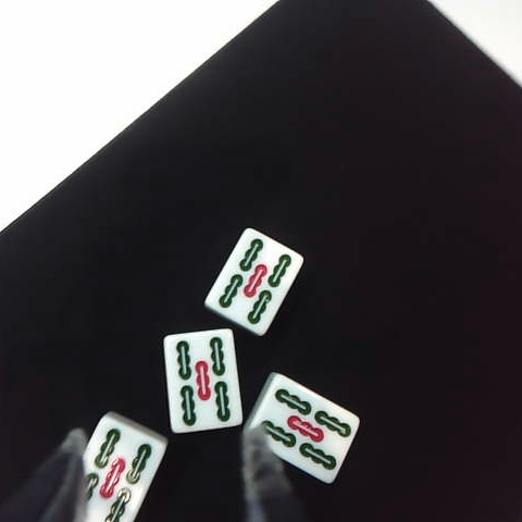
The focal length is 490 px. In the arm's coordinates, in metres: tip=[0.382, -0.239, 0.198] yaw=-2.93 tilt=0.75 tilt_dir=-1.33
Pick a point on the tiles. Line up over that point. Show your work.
Tiles: at (203, 381)
Spot straight below the gripper: (195, 417)
Gap right in the picture ≈ 0.004 m
Gap up in the picture ≈ 0.017 m
Picture right, in the arm's axes = (cos(yaw), sin(yaw)) = (cos(-2.93), sin(-2.93)) = (-0.978, -0.210)
Picture up, in the arm's axes = (-sin(yaw), cos(yaw)) = (0.210, -0.978)
Move = gap right · picture right + gap up · picture up = 0.004 · (-0.978, -0.210) + 0.017 · (0.210, -0.978) = (0.000, -0.017) m
Target = tip + move = (0.382, -0.239) + (0.000, -0.017) = (0.382, -0.256) m
Length of the move = √(0.000² + (-0.017)²) = 0.017 m
Lined up before moving (within 0.02 m)? 0.017 < 0.02, so yes
